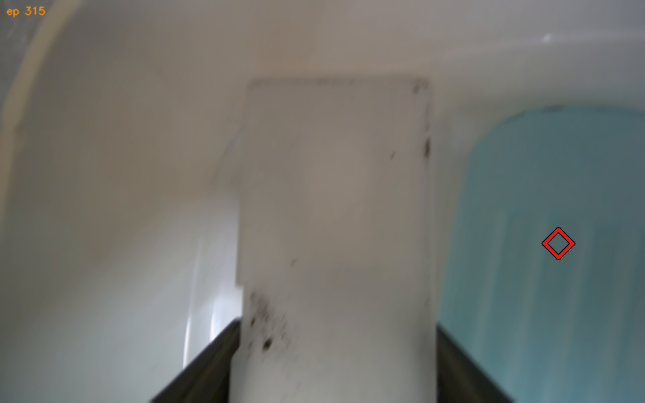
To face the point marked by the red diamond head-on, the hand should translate 0.087 m right and 0.037 m up.
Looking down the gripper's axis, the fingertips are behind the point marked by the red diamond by 0.007 m.
